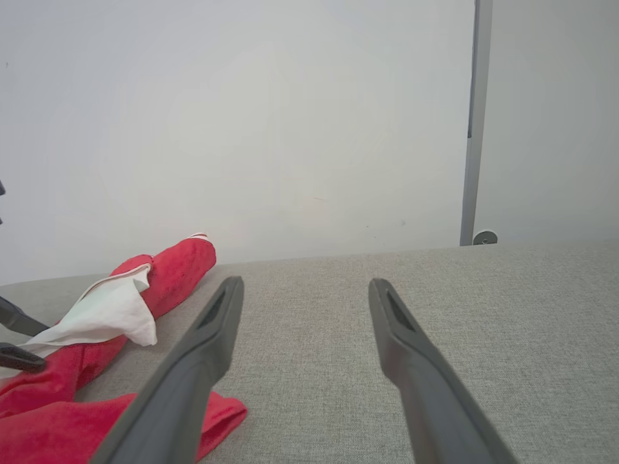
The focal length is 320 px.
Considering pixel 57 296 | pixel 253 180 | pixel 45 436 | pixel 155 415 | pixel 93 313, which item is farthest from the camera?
pixel 253 180

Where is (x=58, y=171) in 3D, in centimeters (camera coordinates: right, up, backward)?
(-46.8, 11.4, -57.0)

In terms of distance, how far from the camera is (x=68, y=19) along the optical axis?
0.459 metres

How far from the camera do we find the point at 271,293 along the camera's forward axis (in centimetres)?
33.3

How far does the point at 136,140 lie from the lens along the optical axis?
0.539 meters

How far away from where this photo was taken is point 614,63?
1.535 feet

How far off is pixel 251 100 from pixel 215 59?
0.078 meters

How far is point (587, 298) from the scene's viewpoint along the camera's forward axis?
0.885 ft

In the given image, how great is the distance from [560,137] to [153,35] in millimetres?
666

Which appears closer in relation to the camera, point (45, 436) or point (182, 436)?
point (182, 436)

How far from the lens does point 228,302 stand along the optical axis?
0.095m

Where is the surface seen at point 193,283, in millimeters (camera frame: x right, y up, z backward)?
(-132, -58, -356)

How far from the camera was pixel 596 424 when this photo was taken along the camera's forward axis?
0.574 feet

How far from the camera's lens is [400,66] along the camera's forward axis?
1.531 ft

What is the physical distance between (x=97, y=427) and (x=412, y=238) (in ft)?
1.704

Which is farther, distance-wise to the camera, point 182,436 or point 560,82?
point 560,82

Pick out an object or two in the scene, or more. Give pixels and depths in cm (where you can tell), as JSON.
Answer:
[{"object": "plain pale wall", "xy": [212, 129], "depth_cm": 52.4}, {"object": "small round fitting", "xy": [485, 237]}, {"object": "thin grey upright post", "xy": [474, 129], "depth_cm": 50.8}]

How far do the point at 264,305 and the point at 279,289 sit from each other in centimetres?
2.9
